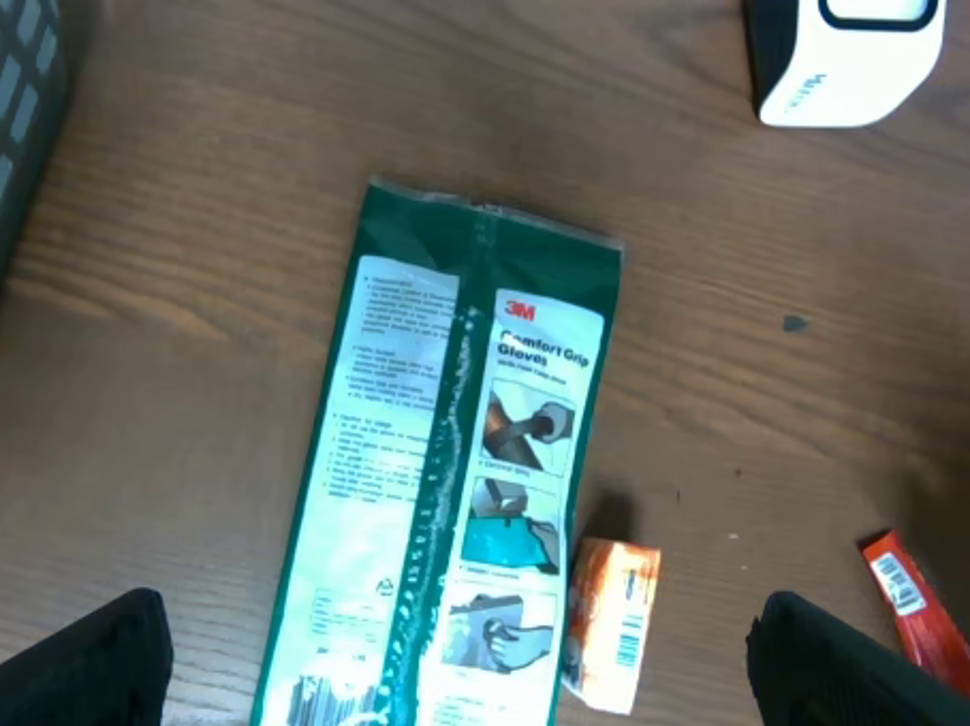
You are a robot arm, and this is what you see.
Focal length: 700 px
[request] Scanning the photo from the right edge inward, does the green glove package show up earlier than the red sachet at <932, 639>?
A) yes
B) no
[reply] B
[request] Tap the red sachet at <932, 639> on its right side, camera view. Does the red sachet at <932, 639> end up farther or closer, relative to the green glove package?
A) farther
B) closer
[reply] B
